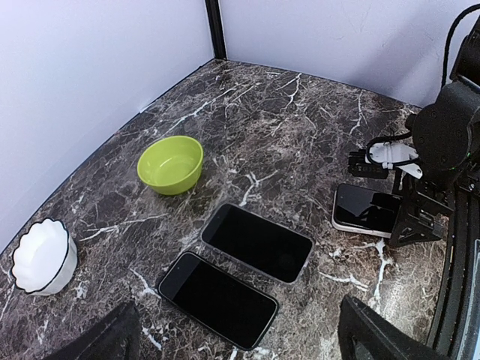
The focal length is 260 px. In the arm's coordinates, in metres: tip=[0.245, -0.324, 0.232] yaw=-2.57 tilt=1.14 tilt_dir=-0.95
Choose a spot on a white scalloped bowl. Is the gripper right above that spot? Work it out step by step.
White scalloped bowl: pixel (46, 259)
Where the gripper would land: (259, 350)
Offset right in the image ≈ -0.362 m
Offset up in the image ≈ 0.112 m
Image right, in the arm's axes = (cos(yaw), sin(yaw)) = (cos(-2.57), sin(-2.57)) = (-0.841, -0.541)
Image up, in the arm's axes = (-sin(yaw), cos(yaw)) = (0.541, -0.841)
Move = offset right · image right + offset up · image up = -0.362 · (-0.841, -0.541) + 0.112 · (0.541, -0.841) = (0.365, 0.102) m
Target = tip + move = (0.245, -0.324) + (0.365, 0.102) = (0.610, -0.222) m
Distance to move = √(0.365² + 0.102²) = 0.379 m
Lined up (within 0.02 m)? 0.379 ≥ 0.02, so no
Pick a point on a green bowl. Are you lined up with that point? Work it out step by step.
Green bowl: pixel (169, 166)
Where the gripper would land: (259, 350)
Offset right in the image ≈ -0.144 m
Offset up in the image ≈ 0.297 m
Image right, in the arm's axes = (cos(yaw), sin(yaw)) = (cos(-2.57), sin(-2.57)) = (-0.841, -0.541)
Image up, in the arm's axes = (-sin(yaw), cos(yaw)) = (0.541, -0.841)
Move = offset right · image right + offset up · image up = -0.144 · (-0.841, -0.541) + 0.297 · (0.541, -0.841) = (0.282, -0.172) m
Target = tip + move = (0.245, -0.324) + (0.282, -0.172) = (0.527, -0.496) m
Distance to move = √(0.282² + (-0.172)²) = 0.330 m
Lined up (within 0.02 m)? 0.330 ≥ 0.02, so no
